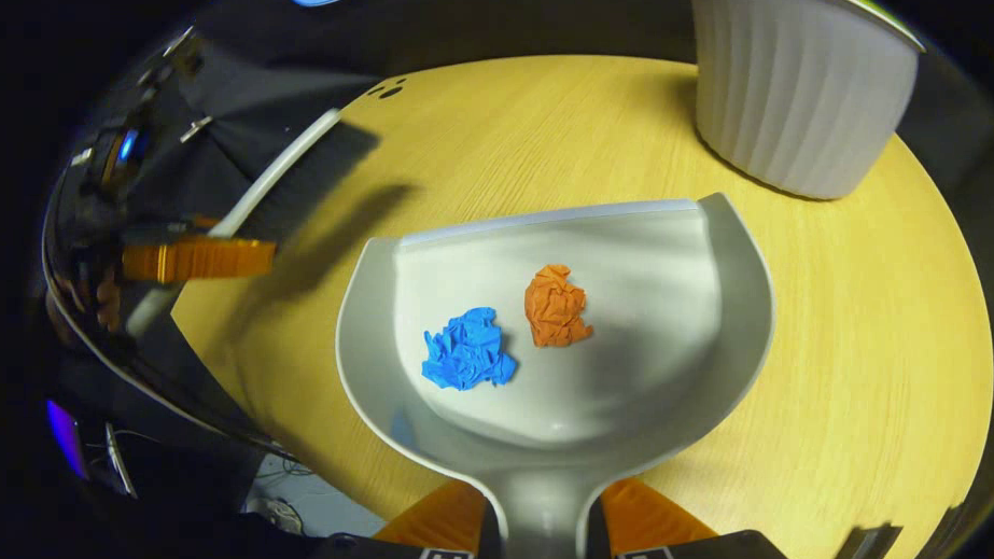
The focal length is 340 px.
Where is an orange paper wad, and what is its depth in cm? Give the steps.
Pixel: (556, 306)
Edge pixels: (524, 311), (586, 300)
Span in pixels = sqrt((586 - 524)^2 + (311 - 300)^2) = 63 px
Actual span ≈ 3.0 cm
Depth = focal length * actual span / span in pixels = 340 * 3.0 / 63 = 16.2 cm
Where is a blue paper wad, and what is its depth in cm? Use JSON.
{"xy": [469, 349], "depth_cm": 16.3}
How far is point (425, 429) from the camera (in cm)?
13.5
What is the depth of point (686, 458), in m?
0.143
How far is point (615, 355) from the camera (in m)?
0.151
